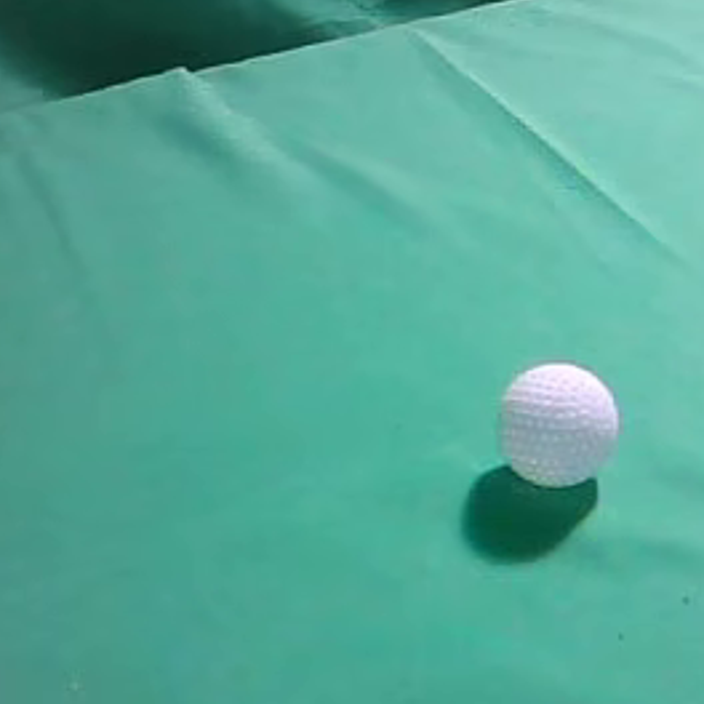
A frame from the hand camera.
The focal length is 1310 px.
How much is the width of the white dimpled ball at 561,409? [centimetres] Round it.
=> Around 4 centimetres across.
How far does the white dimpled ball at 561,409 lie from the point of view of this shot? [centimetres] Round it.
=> Roughly 41 centimetres.
